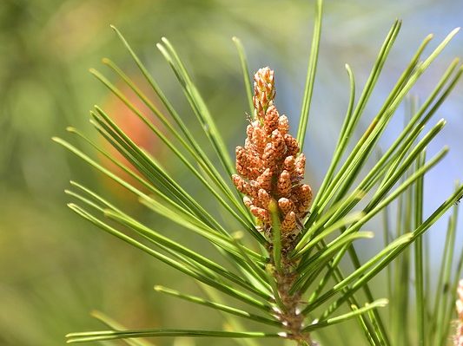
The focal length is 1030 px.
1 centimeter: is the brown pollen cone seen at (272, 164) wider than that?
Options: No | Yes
Yes
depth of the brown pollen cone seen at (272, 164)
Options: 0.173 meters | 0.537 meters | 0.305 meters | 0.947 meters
0.305 meters
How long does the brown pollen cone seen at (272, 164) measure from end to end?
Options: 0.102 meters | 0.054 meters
0.054 meters
